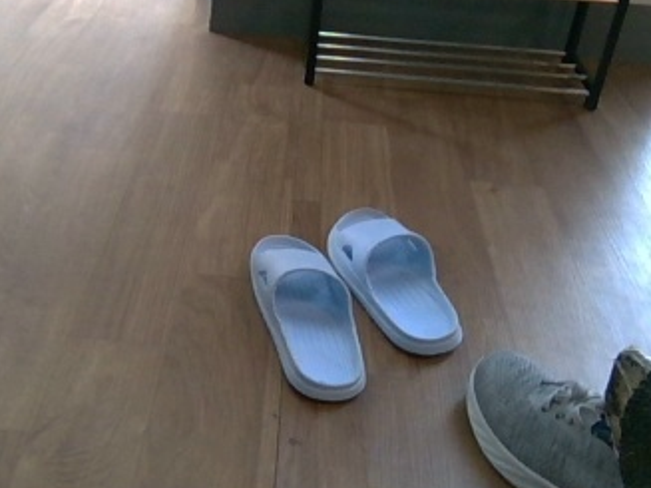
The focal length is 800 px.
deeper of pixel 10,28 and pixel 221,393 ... pixel 10,28
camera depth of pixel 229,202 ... 103.3 cm
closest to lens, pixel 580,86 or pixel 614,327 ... pixel 614,327
